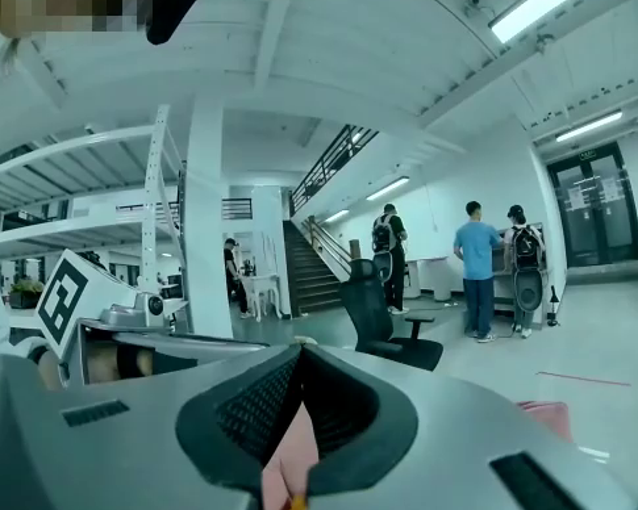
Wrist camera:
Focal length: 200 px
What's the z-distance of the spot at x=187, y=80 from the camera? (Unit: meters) I'd estimate 1.090 meters.
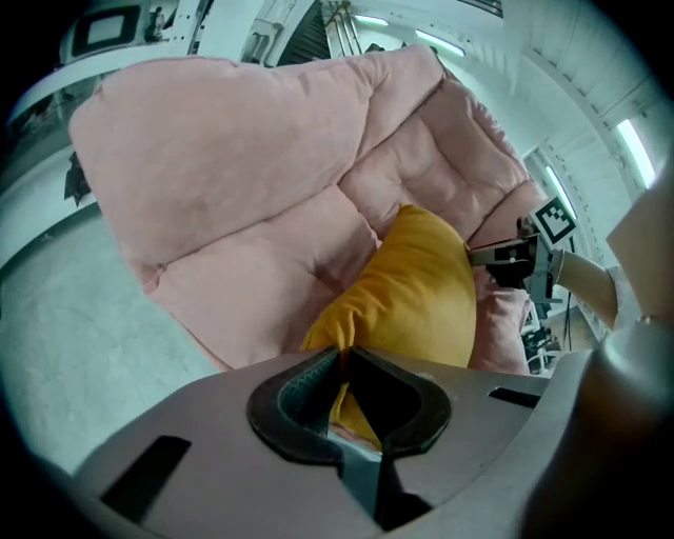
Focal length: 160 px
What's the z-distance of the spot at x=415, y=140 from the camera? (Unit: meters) I'd estimate 0.305 meters.
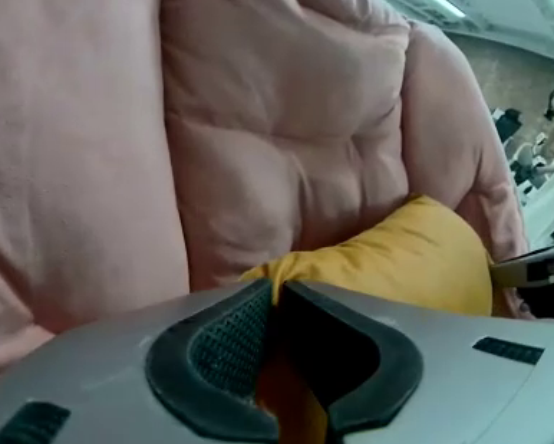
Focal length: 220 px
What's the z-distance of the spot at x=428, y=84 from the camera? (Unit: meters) I'd estimate 0.262 meters.
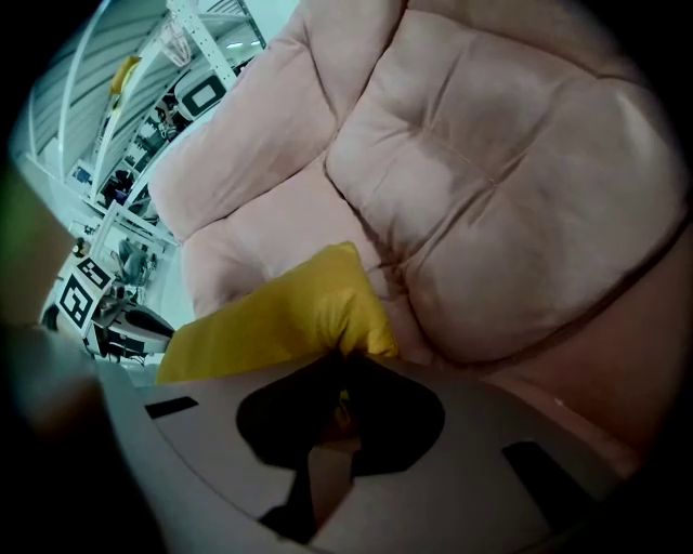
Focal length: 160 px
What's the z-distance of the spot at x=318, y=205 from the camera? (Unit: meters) I'd estimate 0.243 meters.
